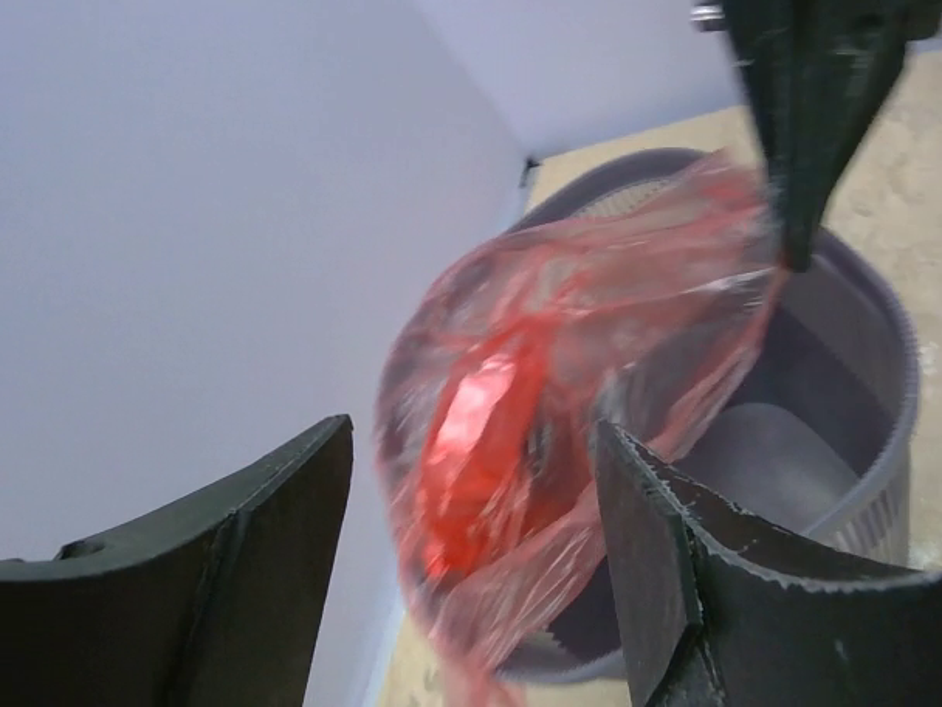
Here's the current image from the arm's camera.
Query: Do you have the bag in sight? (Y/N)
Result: Y
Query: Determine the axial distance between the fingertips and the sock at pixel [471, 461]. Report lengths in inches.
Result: no sock in this image
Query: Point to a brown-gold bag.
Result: brown-gold bag not visible
